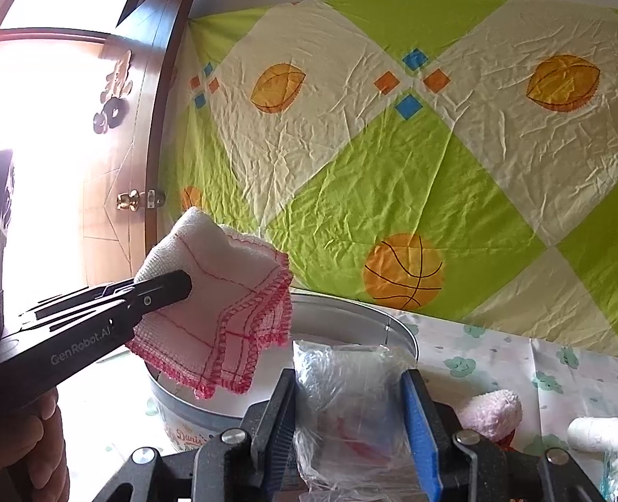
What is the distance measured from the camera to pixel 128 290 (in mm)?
147

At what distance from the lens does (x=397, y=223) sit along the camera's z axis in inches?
20.19

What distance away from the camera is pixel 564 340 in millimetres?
385

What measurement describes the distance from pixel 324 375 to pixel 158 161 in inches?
36.58

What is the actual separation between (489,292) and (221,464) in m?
0.514

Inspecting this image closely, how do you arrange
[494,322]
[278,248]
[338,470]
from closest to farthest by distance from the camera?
1. [338,470]
2. [494,322]
3. [278,248]

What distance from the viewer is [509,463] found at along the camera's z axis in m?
0.053

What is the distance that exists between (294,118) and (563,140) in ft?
1.632

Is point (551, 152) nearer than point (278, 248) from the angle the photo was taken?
Yes

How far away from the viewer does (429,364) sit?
35.7 cm

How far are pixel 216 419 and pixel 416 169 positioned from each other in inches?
18.27

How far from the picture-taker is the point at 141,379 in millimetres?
294

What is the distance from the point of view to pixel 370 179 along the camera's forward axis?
0.528 metres

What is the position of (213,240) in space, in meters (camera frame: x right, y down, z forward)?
(-0.063, -0.008, 0.198)

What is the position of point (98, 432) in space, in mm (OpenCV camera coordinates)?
(-201, 151, 198)

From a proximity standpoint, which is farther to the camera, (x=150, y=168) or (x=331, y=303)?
(x=150, y=168)

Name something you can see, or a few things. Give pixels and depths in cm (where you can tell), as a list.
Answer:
- white bandage roll [605,432]
- tin [395,326]: 33.0 cm
- pink fluffy roll [494,412]: 16.7 cm
- patterned tablecloth [572,369]: 30.5 cm
- clear plastic bag [345,404]

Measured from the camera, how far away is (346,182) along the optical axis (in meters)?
0.553
